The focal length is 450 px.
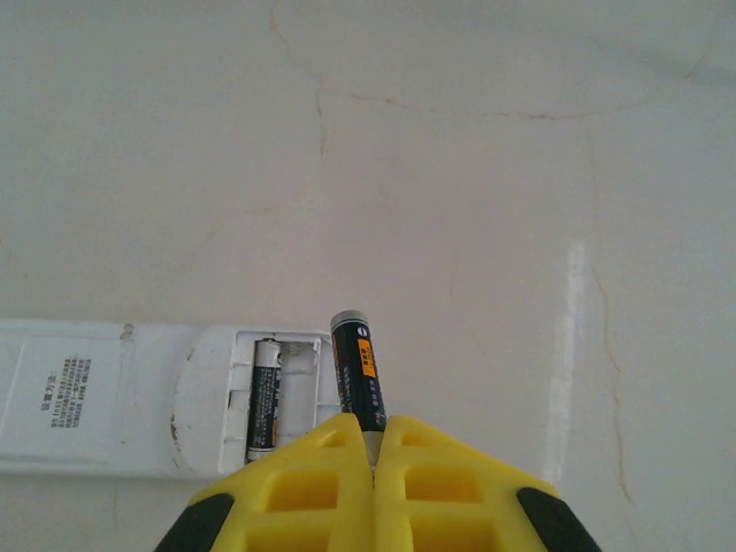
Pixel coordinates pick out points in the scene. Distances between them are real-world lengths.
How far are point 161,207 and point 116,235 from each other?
0.022m

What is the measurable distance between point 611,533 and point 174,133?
24.9 cm

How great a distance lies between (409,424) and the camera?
3.40 inches

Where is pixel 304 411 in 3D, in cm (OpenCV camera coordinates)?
(-2.3, 4.9, 16.4)

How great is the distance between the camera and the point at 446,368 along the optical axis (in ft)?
0.601

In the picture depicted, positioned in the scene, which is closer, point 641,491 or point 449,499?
point 449,499

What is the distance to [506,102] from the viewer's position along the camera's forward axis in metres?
0.225

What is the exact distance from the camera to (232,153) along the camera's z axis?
0.210 metres

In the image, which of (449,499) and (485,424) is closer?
(449,499)

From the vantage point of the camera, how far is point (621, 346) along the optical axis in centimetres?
18.9

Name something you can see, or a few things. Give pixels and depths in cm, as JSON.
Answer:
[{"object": "remote control", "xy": [115, 397], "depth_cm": 15.9}, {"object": "desk", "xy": [460, 174], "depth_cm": 21.1}]

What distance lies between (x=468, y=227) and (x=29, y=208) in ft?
0.640

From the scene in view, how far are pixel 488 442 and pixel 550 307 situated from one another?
62 millimetres

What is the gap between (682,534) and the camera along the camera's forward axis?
168mm

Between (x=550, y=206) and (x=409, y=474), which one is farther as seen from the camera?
(x=550, y=206)

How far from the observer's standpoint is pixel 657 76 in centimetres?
23.4

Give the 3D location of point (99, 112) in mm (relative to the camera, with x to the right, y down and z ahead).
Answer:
(-129, -78, 215)

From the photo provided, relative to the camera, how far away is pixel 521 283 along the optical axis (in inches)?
7.70
